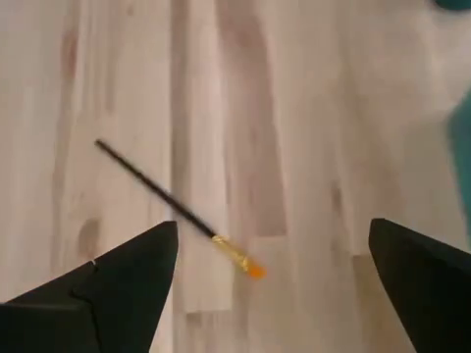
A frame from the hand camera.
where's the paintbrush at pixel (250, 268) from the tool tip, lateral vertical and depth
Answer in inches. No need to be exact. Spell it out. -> zero inches to the left, three inches down, four inches forward
